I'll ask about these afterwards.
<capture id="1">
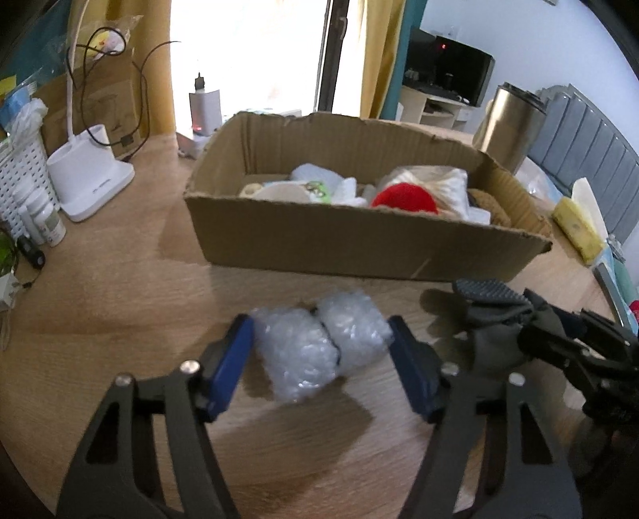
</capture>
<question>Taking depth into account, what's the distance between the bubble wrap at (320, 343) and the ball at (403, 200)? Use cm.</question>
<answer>approximately 9.7 cm</answer>
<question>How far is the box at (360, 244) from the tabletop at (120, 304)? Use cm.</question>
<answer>approximately 16.7 cm</answer>
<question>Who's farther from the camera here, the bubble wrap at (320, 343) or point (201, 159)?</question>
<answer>point (201, 159)</answer>
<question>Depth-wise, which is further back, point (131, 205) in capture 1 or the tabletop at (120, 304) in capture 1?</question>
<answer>point (131, 205) in capture 1</answer>
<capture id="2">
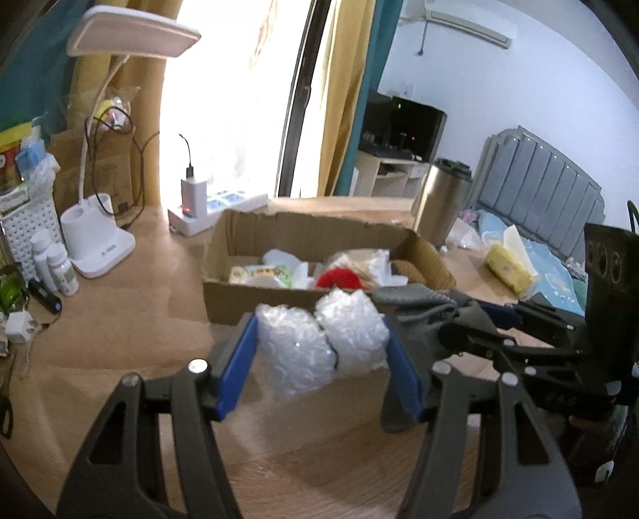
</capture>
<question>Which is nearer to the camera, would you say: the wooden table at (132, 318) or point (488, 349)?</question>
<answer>point (488, 349)</answer>
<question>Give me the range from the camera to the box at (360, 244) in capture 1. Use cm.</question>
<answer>approximately 13.2 cm</answer>
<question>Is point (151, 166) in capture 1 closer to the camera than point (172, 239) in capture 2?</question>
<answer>yes</answer>
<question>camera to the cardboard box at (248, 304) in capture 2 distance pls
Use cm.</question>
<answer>approximately 20.4 cm</answer>
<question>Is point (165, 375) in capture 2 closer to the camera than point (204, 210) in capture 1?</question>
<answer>no</answer>
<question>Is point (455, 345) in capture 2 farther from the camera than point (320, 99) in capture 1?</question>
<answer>no</answer>
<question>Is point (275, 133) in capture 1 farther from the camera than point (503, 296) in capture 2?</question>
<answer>no</answer>
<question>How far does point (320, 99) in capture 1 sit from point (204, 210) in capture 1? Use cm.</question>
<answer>approximately 121.7 cm</answer>
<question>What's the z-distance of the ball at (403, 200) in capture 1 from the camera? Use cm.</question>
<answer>approximately 14.0 cm</answer>
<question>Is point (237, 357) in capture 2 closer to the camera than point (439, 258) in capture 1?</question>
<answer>yes</answer>
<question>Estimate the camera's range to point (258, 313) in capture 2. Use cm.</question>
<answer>approximately 11.5 cm</answer>
